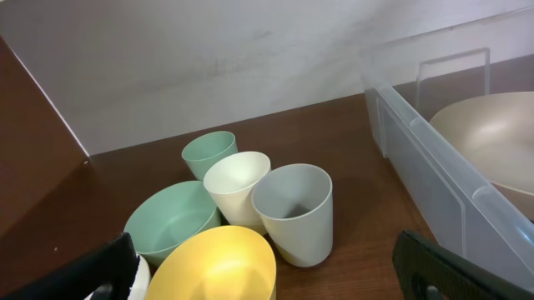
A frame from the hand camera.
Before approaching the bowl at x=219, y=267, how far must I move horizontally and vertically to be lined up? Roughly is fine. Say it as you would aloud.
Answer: Five centimetres to the left, seventeen centimetres down
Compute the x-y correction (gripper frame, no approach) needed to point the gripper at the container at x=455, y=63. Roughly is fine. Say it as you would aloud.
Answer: Twenty-eight centimetres to the right, one centimetre up
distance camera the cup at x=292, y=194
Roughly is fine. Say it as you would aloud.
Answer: Twenty-nine centimetres
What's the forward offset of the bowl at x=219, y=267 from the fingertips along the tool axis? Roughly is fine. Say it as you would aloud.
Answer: Thirteen centimetres
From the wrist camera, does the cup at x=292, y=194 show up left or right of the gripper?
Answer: Right
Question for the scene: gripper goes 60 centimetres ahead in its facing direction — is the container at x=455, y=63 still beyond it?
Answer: No
